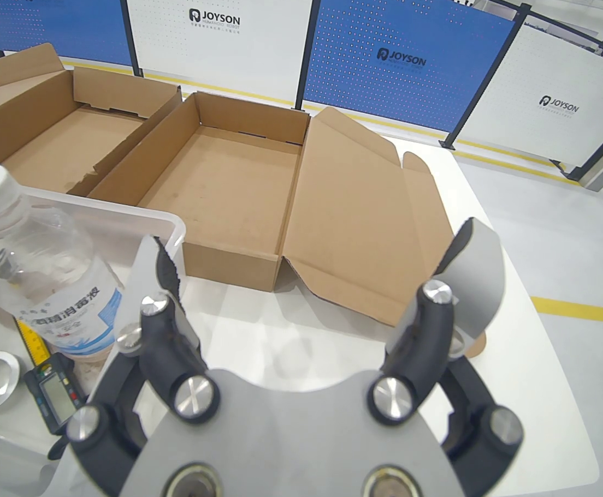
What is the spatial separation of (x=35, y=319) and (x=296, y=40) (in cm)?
230.0

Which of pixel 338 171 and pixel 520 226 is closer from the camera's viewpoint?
pixel 338 171

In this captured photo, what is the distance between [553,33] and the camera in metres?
1.597

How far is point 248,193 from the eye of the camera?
38.7 centimetres

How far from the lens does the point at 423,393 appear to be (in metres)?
0.066

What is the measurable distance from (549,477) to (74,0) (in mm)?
3279

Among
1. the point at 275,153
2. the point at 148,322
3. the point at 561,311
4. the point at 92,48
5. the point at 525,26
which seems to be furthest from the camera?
the point at 92,48

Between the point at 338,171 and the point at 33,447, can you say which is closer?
the point at 33,447

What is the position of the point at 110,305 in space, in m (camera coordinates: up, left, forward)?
(-0.042, 0.140, 0.188)

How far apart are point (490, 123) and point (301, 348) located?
8.939ft

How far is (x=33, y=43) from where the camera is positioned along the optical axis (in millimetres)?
1918

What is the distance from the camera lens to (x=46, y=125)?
15.46 inches

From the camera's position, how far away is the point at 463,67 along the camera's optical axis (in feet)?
5.882

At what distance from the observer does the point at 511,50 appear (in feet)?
5.447

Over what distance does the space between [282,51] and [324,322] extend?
7.400ft

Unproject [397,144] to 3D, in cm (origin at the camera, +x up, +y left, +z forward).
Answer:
(22.8, -21.2, 55.6)

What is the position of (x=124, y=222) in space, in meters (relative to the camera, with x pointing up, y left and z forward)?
(0.023, 0.156, 0.224)

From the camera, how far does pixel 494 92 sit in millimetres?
1908

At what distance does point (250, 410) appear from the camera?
5.9cm

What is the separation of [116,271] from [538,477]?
0.468 meters

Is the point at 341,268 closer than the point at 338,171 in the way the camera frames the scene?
Yes

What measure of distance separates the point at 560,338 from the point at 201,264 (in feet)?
5.692

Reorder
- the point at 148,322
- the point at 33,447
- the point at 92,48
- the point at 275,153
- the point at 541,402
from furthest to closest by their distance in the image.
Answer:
1. the point at 92,48
2. the point at 275,153
3. the point at 541,402
4. the point at 33,447
5. the point at 148,322
